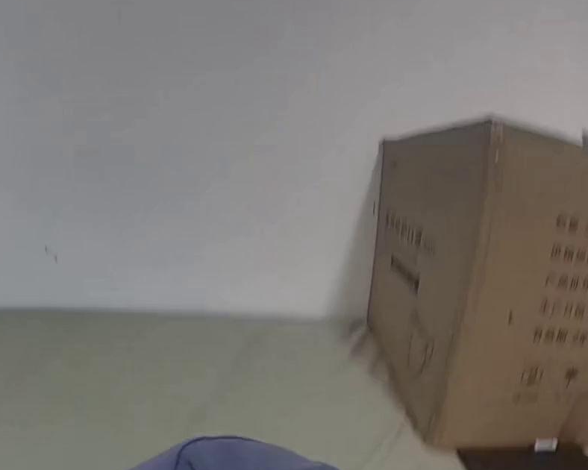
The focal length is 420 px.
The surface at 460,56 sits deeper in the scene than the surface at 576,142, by 56.9 cm.
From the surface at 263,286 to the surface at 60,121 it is 75.3 cm.
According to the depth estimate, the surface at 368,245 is 117.5 cm from the camera.
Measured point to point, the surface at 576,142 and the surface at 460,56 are 67.9 cm apart.
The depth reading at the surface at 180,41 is 106.2 cm.
